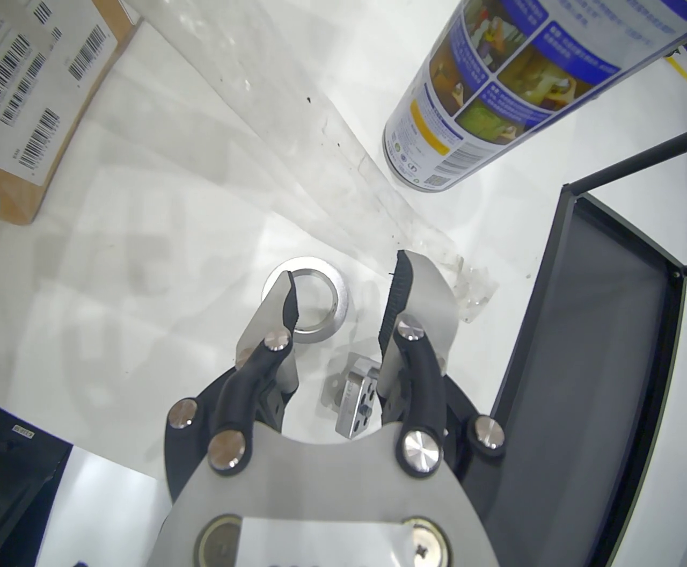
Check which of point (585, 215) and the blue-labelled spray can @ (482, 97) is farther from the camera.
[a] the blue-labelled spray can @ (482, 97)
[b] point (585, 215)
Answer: b
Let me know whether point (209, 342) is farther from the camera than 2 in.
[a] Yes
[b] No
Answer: a
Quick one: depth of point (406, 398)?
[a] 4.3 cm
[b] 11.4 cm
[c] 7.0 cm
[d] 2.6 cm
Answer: c
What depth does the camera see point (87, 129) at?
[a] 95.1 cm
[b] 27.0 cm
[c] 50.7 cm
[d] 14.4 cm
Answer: d
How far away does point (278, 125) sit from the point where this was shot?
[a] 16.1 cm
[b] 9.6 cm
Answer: a
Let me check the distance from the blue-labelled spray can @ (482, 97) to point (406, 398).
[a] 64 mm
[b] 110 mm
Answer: b
